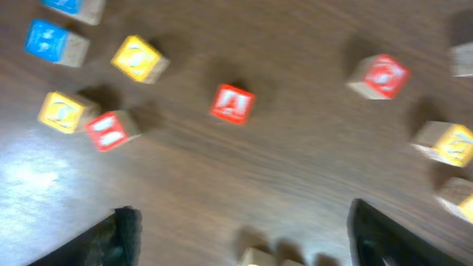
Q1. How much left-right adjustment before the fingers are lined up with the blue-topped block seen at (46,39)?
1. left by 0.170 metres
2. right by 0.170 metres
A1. 1

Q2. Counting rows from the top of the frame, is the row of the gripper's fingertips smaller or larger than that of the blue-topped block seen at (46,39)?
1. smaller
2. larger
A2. 2

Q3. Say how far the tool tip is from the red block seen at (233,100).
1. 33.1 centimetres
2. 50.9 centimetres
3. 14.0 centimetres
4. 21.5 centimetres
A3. 3

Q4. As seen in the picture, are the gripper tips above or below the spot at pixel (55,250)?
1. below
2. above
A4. 2

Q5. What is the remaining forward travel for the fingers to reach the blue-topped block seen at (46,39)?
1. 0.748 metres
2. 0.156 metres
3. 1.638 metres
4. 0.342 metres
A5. 2

